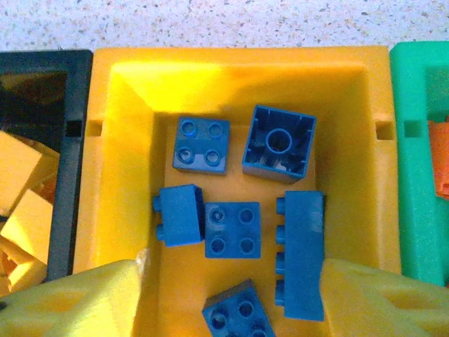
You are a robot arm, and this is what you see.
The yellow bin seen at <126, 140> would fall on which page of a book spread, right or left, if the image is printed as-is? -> left
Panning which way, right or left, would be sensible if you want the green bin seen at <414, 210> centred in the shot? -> right
